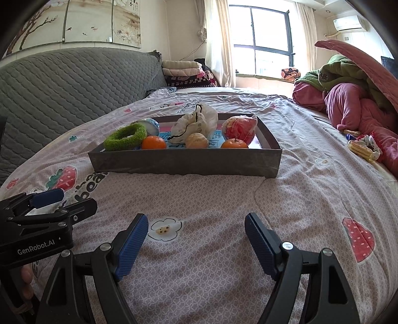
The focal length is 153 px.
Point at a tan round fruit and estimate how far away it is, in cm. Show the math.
Pixel: (197, 140)
Edges: (185, 140), (208, 140)
Span in the image = 208 - 185 = 23 px
Actual span ≈ 3.4 cm
Distance = focal length · actual span / span in the image = 153 · 3.4 / 23 = 22.6 cm
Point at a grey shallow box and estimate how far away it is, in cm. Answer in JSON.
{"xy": [184, 162], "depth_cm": 19.1}
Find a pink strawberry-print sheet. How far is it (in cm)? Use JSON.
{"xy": [311, 199], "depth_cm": 13.0}
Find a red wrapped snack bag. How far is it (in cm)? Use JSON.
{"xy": [239, 129], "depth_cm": 20.9}
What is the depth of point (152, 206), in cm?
15.8
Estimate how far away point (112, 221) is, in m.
0.141
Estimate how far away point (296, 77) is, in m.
2.029
